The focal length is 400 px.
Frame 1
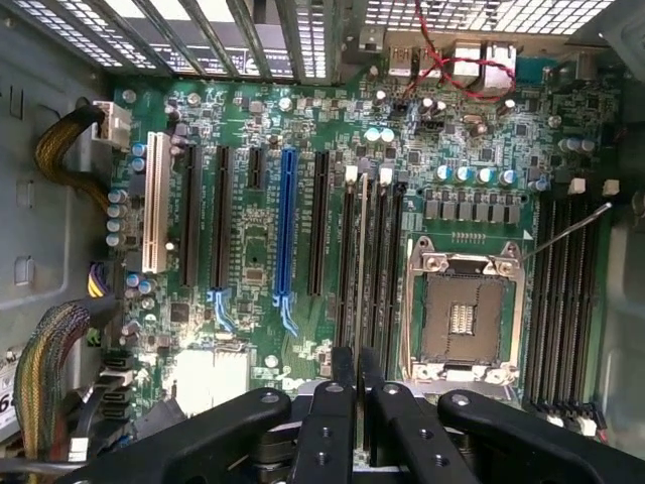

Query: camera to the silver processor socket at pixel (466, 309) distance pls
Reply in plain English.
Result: From where the picture was taken, the silver processor socket at pixel (466, 309) is about 25.4 cm away.
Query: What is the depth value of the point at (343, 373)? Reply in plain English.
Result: Seen from the camera, the point at (343, 373) lies at a depth of 12.5 cm.
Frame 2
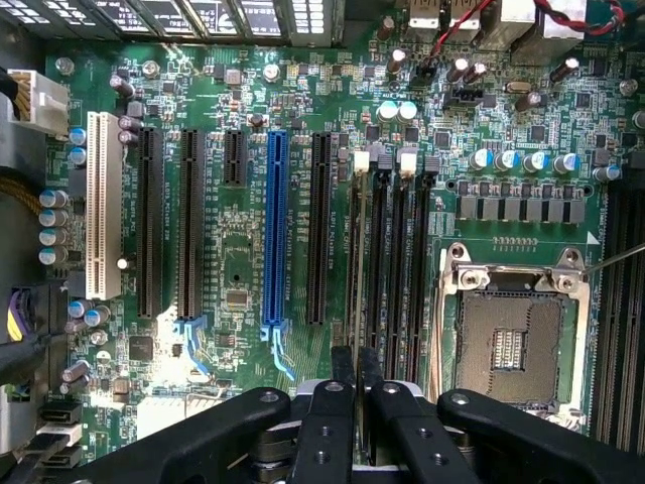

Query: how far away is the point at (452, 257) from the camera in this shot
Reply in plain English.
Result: The camera sees the point at (452, 257) at a depth of 19.1 cm.
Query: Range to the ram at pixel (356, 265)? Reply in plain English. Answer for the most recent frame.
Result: From the lens, the ram at pixel (356, 265) is about 19.1 cm away.
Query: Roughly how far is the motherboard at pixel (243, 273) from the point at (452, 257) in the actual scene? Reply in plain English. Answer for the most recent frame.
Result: Going straight from the motherboard at pixel (243, 273) to the point at (452, 257) covers 10.1 cm.
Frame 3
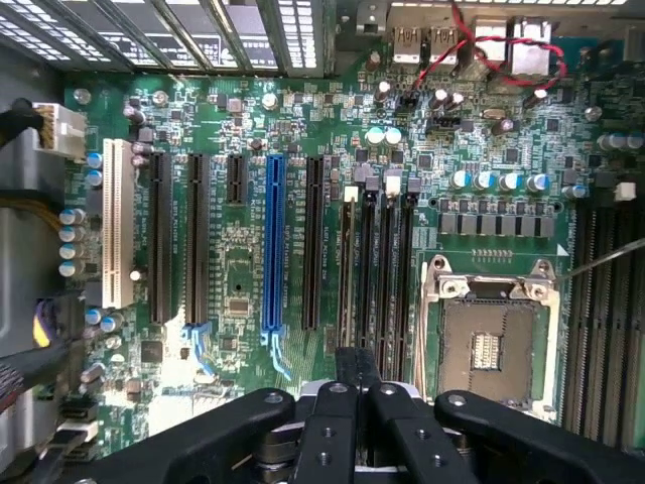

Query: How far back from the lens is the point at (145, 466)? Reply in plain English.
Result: The camera is separated from the point at (145, 466) by 7.4 cm.
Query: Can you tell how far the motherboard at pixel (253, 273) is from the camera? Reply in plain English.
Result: The motherboard at pixel (253, 273) has a depth from the camera of 21.3 cm.
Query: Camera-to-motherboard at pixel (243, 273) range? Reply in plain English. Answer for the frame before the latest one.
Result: The camera is separated from the motherboard at pixel (243, 273) by 19.5 cm.
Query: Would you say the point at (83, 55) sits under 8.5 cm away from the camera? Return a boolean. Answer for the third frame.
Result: false
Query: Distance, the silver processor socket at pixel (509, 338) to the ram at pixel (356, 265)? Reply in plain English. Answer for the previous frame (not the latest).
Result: From the silver processor socket at pixel (509, 338) to the ram at pixel (356, 265) it is 8.4 cm.
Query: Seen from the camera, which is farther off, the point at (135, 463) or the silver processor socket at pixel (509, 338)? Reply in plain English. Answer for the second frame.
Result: Comparing how far the point at (135, 463) and the silver processor socket at pixel (509, 338) are from the camera, the farther is the silver processor socket at pixel (509, 338).
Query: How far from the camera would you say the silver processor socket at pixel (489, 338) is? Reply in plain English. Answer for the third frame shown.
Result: Measured from the camera, the silver processor socket at pixel (489, 338) is 21.3 cm away.
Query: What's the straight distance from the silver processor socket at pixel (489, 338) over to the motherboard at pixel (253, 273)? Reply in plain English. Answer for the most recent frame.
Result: The real-world distance between the silver processor socket at pixel (489, 338) and the motherboard at pixel (253, 273) is approximately 13.2 cm.
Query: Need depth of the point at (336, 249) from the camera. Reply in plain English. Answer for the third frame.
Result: The z-distance from the camera to the point at (336, 249) is 21.2 cm.
